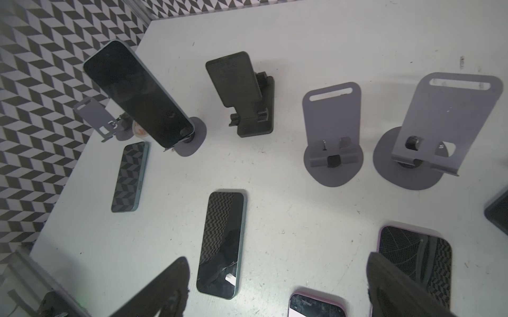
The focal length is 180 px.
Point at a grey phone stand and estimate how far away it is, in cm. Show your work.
Position in the image: (196, 139)
Edge pixels: (181, 156), (202, 120)
Apparent span = sqrt((202 - 181)^2 + (156 - 120)^2) = 42 px
Actual span ≈ 8.3 cm
Depth = focal length * actual span / apparent span = 180 * 8.3 / 42 = 35.6 cm
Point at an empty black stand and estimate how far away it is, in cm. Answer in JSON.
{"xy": [241, 93], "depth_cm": 27.2}
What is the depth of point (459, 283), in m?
0.190
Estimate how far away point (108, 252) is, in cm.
35.5
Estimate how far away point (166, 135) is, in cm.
31.2
